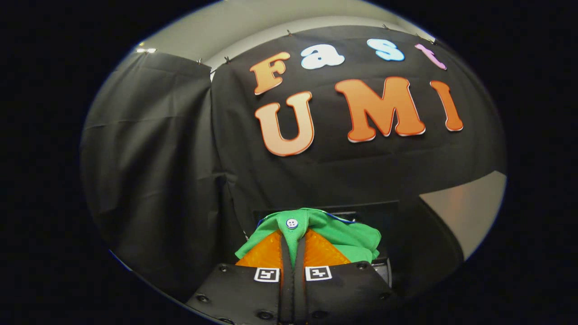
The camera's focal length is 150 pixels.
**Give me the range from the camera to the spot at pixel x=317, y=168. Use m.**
Maybe 0.543 m.

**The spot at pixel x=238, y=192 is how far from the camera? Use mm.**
The camera is 674 mm from the spot at pixel x=238, y=192.

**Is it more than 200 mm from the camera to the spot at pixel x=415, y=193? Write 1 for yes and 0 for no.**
1

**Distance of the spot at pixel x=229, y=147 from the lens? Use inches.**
26.6 in.

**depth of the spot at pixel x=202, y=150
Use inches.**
Maybe 23.4 in.

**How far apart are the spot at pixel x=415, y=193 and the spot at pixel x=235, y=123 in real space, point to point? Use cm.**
88.5 cm or so.

